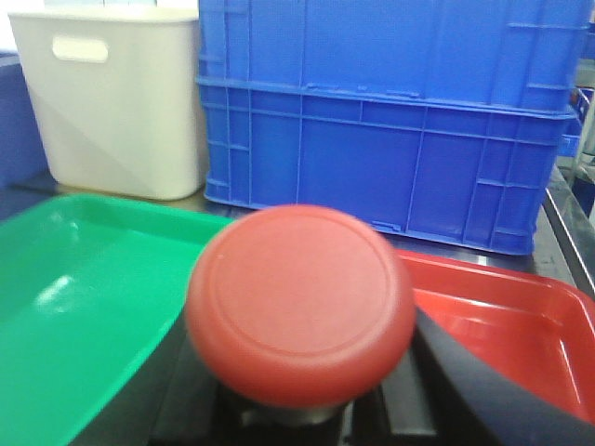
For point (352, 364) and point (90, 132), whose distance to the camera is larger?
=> point (90, 132)
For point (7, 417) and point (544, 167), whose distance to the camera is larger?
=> point (544, 167)
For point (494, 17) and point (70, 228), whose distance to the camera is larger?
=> point (70, 228)
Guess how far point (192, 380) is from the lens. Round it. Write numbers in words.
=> eight centimetres
